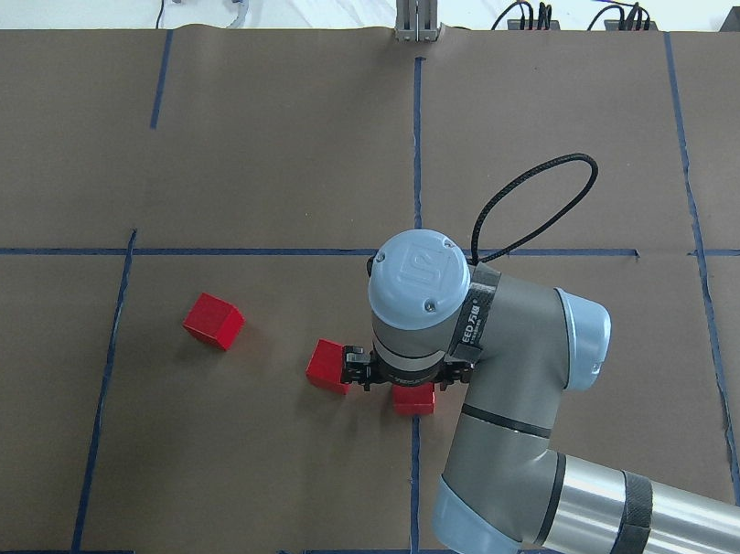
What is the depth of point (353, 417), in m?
0.816
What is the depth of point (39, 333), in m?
0.855
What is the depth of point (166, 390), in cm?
82.4
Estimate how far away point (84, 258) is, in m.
0.891
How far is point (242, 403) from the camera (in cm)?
82.0
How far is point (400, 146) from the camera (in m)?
0.962
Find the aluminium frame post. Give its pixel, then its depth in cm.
(415, 20), 99.0 cm
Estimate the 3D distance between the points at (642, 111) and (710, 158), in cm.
12.4
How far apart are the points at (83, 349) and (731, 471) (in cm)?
84.4
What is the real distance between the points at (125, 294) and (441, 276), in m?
0.574
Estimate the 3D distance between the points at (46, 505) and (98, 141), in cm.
53.1
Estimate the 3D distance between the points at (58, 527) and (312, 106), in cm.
67.2
